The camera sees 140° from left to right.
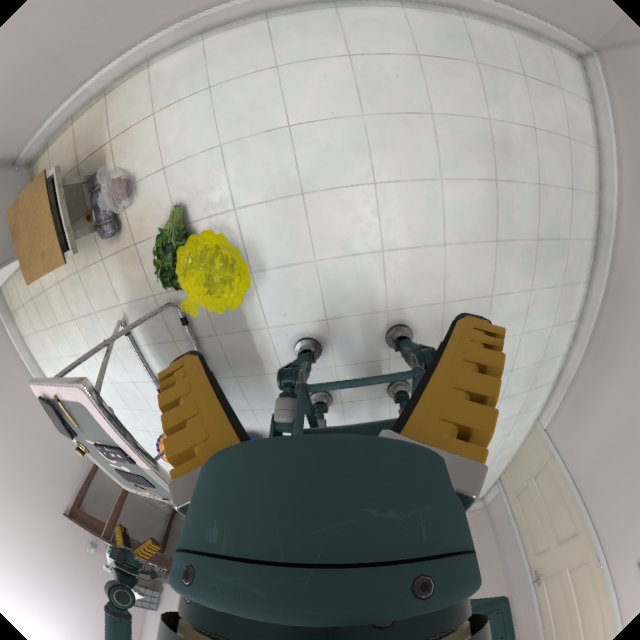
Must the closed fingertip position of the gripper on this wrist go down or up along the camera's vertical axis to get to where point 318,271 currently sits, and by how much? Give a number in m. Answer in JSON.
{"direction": "up", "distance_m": 0.163}

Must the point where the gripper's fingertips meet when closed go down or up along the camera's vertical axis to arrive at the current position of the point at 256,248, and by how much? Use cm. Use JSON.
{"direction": "up", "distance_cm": 23.0}

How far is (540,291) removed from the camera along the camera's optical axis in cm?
76.7

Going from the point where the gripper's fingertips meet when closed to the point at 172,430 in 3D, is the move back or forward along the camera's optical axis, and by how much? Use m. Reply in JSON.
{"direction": "back", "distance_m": 0.046}

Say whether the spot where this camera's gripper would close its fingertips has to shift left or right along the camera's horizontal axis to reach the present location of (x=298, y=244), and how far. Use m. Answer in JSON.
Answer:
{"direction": "left", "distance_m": 0.065}

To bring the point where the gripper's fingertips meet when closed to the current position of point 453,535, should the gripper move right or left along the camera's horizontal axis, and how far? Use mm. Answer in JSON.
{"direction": "right", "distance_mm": 19}

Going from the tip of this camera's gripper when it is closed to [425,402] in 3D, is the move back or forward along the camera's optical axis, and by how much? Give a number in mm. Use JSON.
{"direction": "back", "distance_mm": 51}

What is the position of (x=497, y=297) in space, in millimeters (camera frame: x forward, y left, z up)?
(790, -639, 81)

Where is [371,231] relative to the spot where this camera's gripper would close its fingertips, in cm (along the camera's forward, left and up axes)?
(58.8, -14.3, 27.0)

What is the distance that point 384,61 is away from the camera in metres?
0.448

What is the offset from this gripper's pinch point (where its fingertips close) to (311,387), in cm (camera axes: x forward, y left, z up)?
(45.2, 2.2, -13.1)

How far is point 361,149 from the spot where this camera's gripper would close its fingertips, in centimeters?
67.9

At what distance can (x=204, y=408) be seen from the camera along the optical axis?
3.05 inches

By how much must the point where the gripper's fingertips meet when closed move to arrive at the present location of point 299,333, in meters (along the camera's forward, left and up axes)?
(0.761, 0.072, -0.027)

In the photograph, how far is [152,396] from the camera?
108.7cm

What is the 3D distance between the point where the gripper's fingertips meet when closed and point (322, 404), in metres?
0.916

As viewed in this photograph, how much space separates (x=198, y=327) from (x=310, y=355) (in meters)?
0.420

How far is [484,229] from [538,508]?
183.9cm

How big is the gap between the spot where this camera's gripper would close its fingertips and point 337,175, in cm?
65.7

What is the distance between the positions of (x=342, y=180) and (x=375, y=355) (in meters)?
0.594
